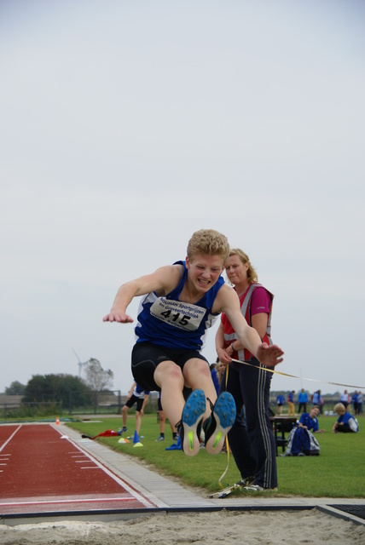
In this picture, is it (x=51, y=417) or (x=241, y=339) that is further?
(x=51, y=417)

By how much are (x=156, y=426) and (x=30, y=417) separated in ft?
57.1

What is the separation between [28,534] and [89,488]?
2.91 meters

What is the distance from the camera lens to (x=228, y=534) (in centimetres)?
473

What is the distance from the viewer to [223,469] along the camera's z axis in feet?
27.8

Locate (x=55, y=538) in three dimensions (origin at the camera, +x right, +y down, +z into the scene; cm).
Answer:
(-92, 192, 462)

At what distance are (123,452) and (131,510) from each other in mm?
6972

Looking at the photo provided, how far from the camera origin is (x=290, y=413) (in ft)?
104

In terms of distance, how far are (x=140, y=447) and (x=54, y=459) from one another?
1.80 meters

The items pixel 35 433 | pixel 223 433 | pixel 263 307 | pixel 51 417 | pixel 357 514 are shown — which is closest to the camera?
pixel 223 433

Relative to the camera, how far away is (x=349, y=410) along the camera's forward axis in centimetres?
2920

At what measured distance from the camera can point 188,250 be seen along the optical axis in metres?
4.57

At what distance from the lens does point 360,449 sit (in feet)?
40.0

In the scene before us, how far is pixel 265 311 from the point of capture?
6195mm

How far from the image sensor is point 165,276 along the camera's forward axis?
4570 millimetres

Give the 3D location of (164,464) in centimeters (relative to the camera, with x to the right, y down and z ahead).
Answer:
(-27, 282, 941)

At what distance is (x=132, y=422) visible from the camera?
2586 cm

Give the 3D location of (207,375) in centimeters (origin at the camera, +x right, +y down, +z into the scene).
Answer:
(18, 73, 459)

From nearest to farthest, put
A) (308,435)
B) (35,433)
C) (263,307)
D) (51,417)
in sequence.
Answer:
1. (263,307)
2. (308,435)
3. (35,433)
4. (51,417)

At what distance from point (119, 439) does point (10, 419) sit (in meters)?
25.3

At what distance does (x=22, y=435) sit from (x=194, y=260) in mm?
18328

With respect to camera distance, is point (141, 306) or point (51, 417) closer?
point (141, 306)

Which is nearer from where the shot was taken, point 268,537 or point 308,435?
point 268,537
